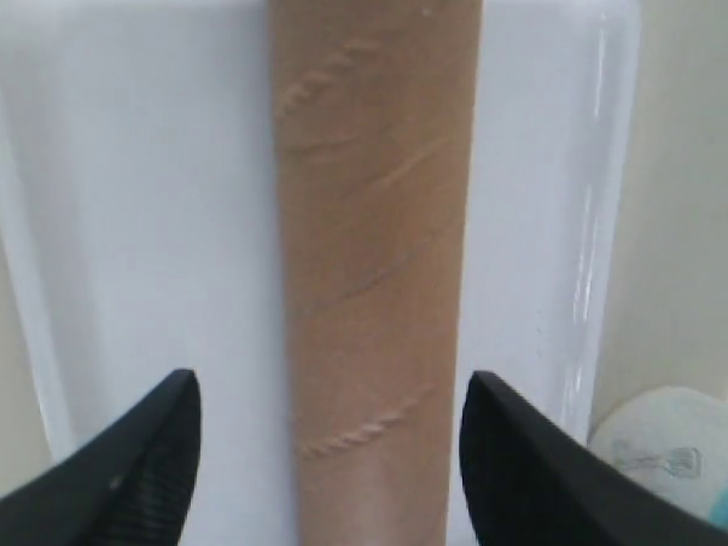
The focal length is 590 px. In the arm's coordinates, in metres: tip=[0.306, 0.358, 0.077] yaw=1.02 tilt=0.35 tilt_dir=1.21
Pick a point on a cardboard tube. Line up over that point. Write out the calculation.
Cardboard tube: pixel (374, 65)
Spot straight below the gripper: (254, 287)
Error right in the image: about 0.019 m
Error up in the image: about 0.067 m
Image right, in the arm's axes = (cos(yaw), sin(yaw)) = (cos(1.02), sin(1.02)) = (0.523, 0.852)
Image up, in the arm's axes = (-sin(yaw), cos(yaw)) = (-0.852, 0.523)
Move = error right * image right + error up * image up = 0.019 * (0.523, 0.852) + 0.067 * (-0.852, 0.523) = (-0.047, 0.051) m
Target = tip + move = (0.306, 0.358) + (-0.047, 0.051) = (0.259, 0.409) m
Distance to move = sqrt((-0.047)^2 + 0.051^2) = 0.069 m
Lined up before the move (within 0.02 m)? 0.069 >= 0.02, so no
